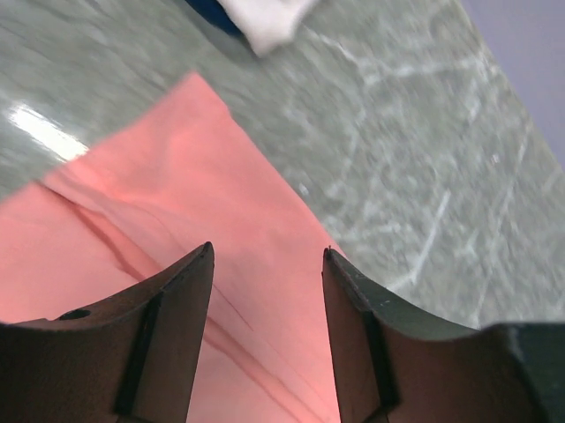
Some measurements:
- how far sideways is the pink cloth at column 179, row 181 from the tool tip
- Left 0.060 metres
